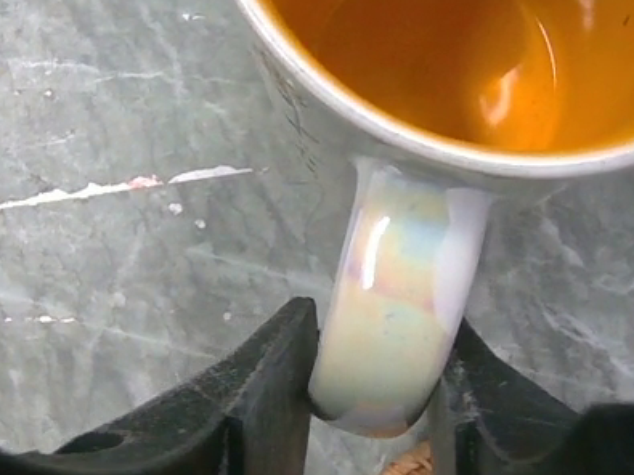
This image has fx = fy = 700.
The distance from the camera to the spot at pixel (195, 267) comes out to 21.5 centimeters.
In the real scene, the spot at pixel (63, 374) and the spot at pixel (39, 68) are separated by 9.2 centimeters, point to point.
Between the spot at pixel (207, 389) and the spot at pixel (39, 68), the nearer to the camera turns out to be the spot at pixel (207, 389).
Along the camera's viewing axis, the spot at pixel (562, 299) is 20.8 centimeters out.
Seen from the camera, the spot at pixel (190, 93) lies at a depth of 21.8 centimeters.
Along the camera's viewing axis, the spot at pixel (63, 374) is 21.5 centimeters out.
Relative to the camera, the spot at pixel (138, 174) sits at a depth of 21.7 centimeters.
